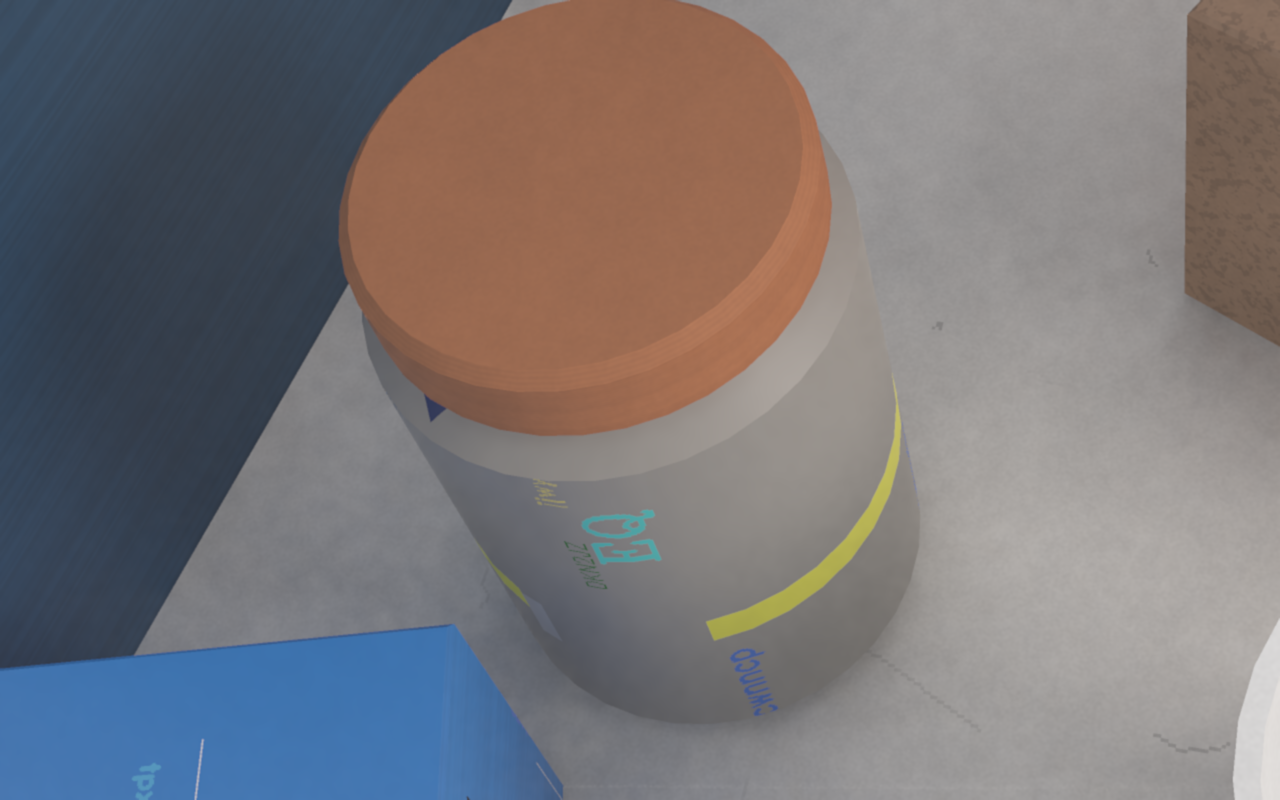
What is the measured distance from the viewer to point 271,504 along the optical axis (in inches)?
15.28

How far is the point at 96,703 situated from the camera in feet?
0.97

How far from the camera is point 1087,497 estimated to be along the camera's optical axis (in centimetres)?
35.2

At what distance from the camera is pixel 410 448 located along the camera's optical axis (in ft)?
1.27

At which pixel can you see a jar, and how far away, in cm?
(641,351), 25.5 cm

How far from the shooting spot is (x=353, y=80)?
1.299ft

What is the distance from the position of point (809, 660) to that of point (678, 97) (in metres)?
0.10

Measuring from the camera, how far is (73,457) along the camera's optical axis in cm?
34.7

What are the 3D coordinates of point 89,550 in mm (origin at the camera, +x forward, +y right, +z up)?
(357, -96, -26)

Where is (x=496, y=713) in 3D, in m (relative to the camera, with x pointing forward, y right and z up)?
(0.308, -0.022, -0.047)

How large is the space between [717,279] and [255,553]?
15.6 cm

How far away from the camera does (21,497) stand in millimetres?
337

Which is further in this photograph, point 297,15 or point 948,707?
point 297,15

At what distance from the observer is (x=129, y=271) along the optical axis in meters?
0.35

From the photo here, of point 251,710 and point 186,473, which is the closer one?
point 251,710

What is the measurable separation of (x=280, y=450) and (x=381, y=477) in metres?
0.02

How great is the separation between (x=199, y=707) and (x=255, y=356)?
11.0cm

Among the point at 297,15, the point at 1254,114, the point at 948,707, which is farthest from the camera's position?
the point at 297,15
